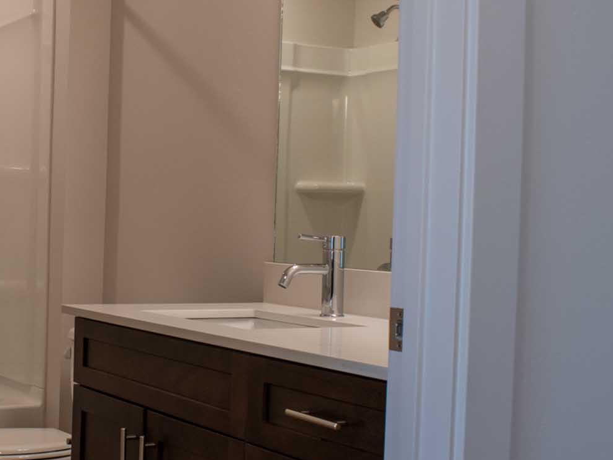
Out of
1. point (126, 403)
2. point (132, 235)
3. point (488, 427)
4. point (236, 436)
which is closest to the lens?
point (488, 427)

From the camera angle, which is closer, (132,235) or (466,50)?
(466,50)

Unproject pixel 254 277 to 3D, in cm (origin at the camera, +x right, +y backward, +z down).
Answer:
(-14, -286, 13)

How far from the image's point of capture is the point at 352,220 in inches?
101

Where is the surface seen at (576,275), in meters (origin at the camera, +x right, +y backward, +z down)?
(0.35, -1.44, 0.06)

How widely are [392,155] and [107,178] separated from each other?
1413 millimetres

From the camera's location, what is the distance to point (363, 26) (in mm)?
2510

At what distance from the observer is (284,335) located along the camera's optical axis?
2043 mm

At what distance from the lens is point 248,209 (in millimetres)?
2865

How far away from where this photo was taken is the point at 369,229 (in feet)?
8.21

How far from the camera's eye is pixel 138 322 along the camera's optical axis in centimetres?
222

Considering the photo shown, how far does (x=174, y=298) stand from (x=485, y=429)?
6.33 feet

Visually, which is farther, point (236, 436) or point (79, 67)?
point (79, 67)

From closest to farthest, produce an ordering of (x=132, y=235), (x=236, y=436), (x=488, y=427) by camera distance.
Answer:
(x=488, y=427), (x=236, y=436), (x=132, y=235)

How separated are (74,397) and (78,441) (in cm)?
11

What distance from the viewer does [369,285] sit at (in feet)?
8.11

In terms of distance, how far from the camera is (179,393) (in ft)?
6.83

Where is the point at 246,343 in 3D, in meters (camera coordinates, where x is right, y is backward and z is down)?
(-0.11, -1.88, 0.20)

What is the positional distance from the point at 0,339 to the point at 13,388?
0.73ft

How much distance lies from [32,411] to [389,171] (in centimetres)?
180

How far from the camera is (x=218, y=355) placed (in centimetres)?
197

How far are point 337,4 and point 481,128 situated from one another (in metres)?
1.33

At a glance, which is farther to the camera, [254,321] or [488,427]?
[254,321]
